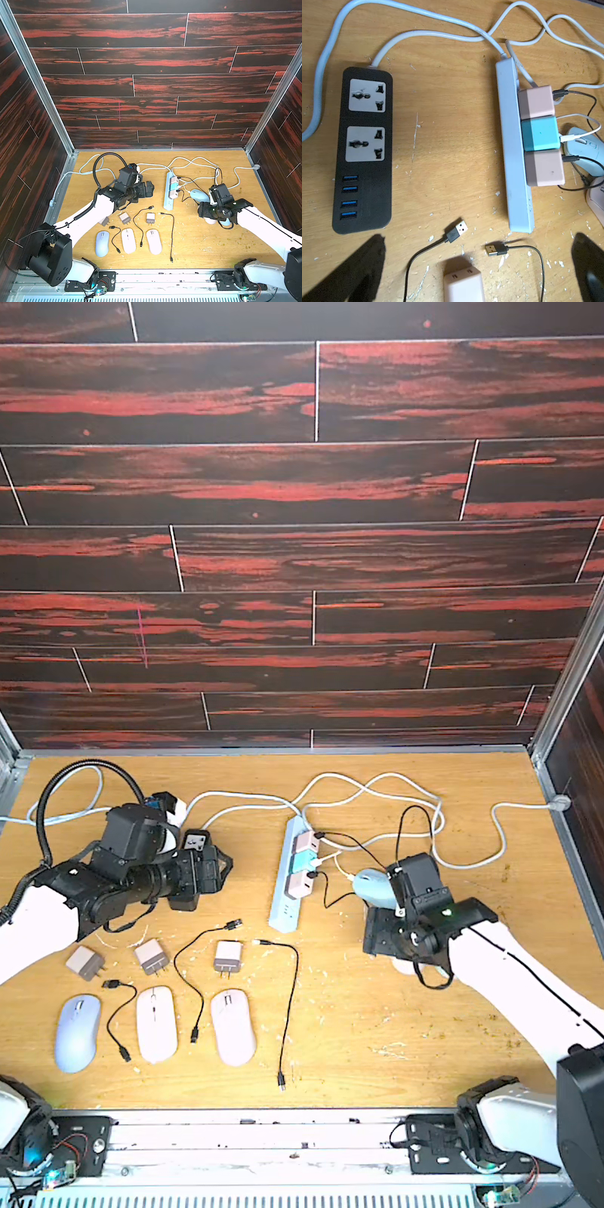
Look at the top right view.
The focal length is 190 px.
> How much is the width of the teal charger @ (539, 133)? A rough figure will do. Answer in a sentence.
My estimate is 4 centimetres.
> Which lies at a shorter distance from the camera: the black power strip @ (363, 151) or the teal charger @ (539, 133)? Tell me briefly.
The black power strip, by the look of it.
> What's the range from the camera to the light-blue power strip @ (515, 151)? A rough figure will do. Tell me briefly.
24 centimetres.
